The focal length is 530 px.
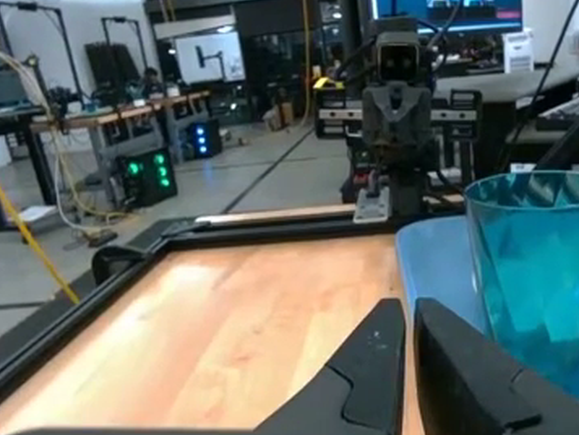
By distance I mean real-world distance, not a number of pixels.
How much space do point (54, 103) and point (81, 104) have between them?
0.424m

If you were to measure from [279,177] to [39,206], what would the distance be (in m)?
1.827

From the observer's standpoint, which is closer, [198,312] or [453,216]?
[198,312]

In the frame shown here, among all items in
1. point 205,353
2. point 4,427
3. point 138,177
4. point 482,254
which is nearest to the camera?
point 482,254

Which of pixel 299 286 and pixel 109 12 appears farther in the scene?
pixel 109 12

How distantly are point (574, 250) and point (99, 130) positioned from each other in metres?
4.309

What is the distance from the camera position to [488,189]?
0.338m

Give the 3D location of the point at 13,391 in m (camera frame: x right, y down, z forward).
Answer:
(-0.241, 0.155, 0.492)

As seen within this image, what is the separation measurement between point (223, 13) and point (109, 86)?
5.237 ft

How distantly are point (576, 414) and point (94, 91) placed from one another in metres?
4.869

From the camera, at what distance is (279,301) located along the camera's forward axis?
1.934 ft

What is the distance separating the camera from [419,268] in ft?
1.960

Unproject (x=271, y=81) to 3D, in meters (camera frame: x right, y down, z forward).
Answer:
(-0.164, -1.410, 5.616)

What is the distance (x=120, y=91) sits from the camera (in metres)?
4.676

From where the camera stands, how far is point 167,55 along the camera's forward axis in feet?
18.290

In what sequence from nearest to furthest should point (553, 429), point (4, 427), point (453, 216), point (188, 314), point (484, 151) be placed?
point (553, 429) → point (4, 427) → point (188, 314) → point (453, 216) → point (484, 151)

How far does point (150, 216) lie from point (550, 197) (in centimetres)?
387.5

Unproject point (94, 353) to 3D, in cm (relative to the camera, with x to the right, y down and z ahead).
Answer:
(-19.0, 13.4, 54.2)

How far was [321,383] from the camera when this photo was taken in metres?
0.069

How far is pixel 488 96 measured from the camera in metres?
1.000

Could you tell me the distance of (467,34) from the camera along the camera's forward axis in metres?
1.281

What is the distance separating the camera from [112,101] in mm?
4563

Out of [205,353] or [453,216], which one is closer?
[205,353]
